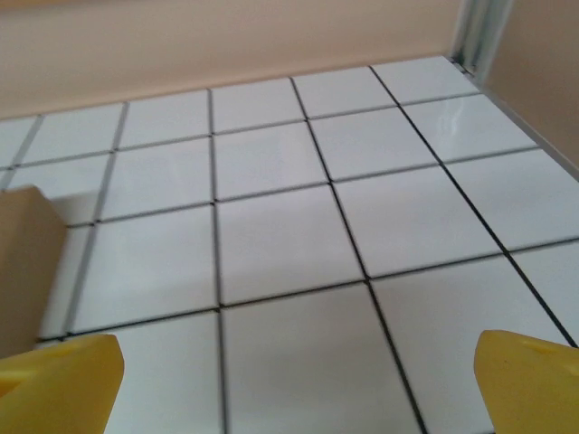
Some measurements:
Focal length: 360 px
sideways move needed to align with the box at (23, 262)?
left: 176mm
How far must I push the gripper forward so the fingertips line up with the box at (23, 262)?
125mm
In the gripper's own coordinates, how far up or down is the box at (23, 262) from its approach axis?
down: 55mm
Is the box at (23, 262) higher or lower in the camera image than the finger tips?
higher
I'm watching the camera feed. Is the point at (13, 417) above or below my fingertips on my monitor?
below
